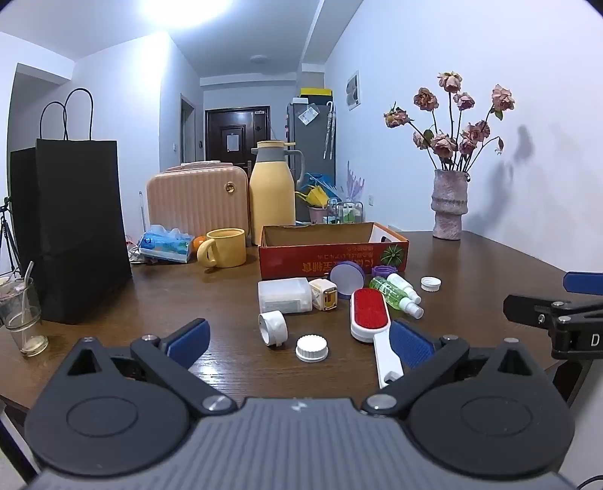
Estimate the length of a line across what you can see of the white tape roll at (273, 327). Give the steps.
Physical size ≈ 4.5 cm
Edge pixels: (269, 311), (276, 345)
Size in pixels = √((276 − 269)² + (345 − 311)²) = 35 px
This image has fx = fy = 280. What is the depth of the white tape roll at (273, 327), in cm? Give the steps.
Depth = focal length × physical size ÷ size in pixels = 280 × 4.5 ÷ 35 = 36.0 cm
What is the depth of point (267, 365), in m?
0.32
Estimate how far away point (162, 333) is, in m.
0.38
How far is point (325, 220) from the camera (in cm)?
284.1
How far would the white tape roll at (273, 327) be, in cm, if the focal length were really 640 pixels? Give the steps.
Depth = focal length × physical size ÷ size in pixels = 640 × 4.5 ÷ 35 = 82.3 cm
